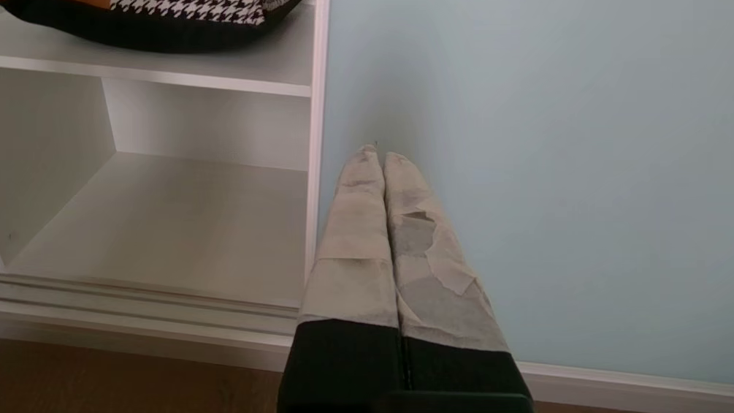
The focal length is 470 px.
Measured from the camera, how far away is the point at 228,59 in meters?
0.686

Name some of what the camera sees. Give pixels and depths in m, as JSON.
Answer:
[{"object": "sliding wardrobe door", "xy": [559, 108], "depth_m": 0.572}]

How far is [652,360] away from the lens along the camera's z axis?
0.856 meters

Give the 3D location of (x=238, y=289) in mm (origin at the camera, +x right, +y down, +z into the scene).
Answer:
(-254, 161, 898)

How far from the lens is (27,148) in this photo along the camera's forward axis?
88.1 centimetres

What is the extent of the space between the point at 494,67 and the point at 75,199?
0.980 meters

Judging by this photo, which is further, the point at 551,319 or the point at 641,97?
the point at 551,319

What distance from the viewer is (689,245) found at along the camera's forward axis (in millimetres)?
700

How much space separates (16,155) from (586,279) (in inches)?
41.01

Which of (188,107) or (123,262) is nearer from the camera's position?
(123,262)

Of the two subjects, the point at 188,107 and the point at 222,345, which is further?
the point at 188,107

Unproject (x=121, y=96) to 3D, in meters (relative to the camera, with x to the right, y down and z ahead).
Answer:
(-0.626, -0.280, 1.130)

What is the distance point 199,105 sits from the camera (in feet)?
3.756

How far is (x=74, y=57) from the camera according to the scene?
0.645m

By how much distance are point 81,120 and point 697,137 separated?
117.2 centimetres

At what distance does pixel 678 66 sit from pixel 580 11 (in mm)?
136

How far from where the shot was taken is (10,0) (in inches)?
24.11

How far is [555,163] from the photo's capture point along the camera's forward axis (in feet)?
2.023
